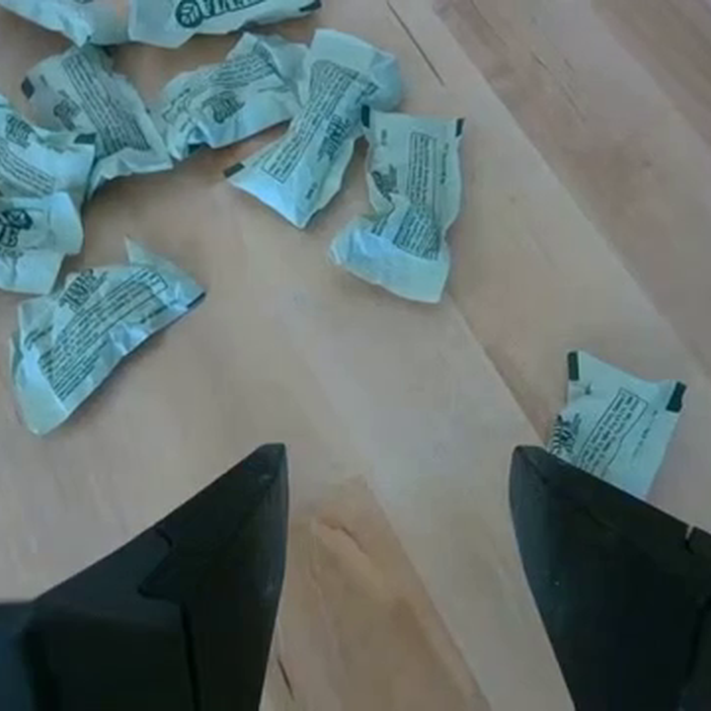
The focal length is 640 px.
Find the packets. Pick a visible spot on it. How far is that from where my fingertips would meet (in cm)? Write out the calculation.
Where the fingertips would meet: at (403, 476), depth ~ 11.0 cm
Packets: at (78, 330), depth ~ 16.3 cm
Ahead = object depth - fingertip depth = 16.3 - 11.0 = 5.3 cm
Right of the fingertips ~ -7.8 cm
Down from the fingertips ~ -2.8 cm
Distance = sqrt(ahead**2 + right**2 + down**2) = sqrt(5.3**2 + (-7.8)**2 + (-2.8)**2) = 9.8 cm
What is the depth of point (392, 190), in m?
0.172
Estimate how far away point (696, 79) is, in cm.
18.9
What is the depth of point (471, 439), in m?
0.160
